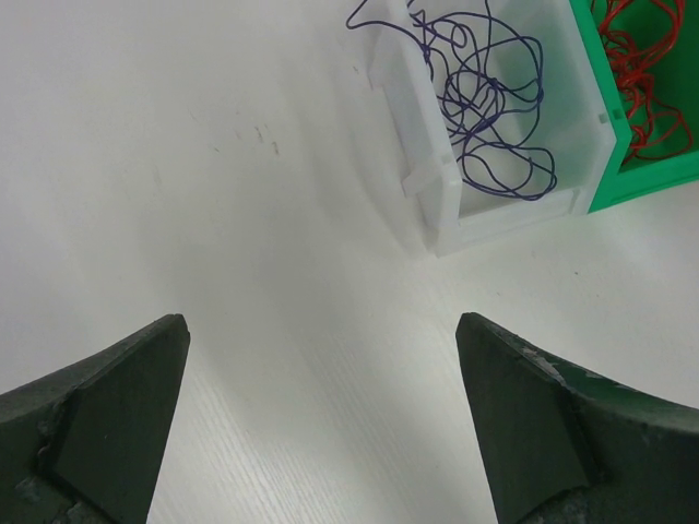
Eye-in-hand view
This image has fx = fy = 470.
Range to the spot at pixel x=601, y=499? 7.3 centimetres
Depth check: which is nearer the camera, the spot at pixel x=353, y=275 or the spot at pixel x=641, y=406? the spot at pixel x=641, y=406
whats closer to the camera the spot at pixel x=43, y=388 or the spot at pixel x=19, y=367 the spot at pixel x=43, y=388
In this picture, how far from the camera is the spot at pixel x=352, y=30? 37.3 centimetres
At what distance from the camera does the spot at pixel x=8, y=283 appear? 30.9 centimetres
